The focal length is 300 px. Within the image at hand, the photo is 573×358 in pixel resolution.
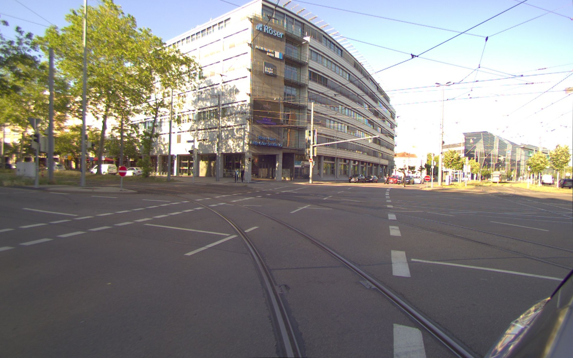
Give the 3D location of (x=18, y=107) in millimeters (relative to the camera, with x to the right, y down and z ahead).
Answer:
(-37064, -9227, 41598)

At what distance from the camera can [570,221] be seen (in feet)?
33.0

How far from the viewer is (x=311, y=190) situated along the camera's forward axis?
2196 cm

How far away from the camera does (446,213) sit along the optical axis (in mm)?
11173

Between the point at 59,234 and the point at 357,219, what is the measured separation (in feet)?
25.2

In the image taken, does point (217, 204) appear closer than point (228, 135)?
Yes

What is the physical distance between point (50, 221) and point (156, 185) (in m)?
16.5

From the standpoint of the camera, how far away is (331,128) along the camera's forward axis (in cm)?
5147

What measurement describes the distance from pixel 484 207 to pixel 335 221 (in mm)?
9354

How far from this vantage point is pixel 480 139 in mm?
35203

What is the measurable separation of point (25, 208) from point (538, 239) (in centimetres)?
1548

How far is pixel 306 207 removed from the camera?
1198cm

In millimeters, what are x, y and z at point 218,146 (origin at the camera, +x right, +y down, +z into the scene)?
(-8482, -3620, 38854)

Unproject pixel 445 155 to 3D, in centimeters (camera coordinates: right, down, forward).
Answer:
(2827, -332, 5137)

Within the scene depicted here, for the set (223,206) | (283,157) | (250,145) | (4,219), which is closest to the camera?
(4,219)

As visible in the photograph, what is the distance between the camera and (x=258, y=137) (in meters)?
40.4

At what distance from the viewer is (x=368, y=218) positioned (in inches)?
374

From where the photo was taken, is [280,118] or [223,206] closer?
[223,206]

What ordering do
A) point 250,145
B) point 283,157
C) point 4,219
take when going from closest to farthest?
point 4,219 < point 250,145 < point 283,157

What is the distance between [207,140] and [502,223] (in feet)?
140

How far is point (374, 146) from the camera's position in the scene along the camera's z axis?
74.0 metres

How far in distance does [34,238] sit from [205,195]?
10.1m

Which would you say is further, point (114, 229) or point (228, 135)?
point (228, 135)
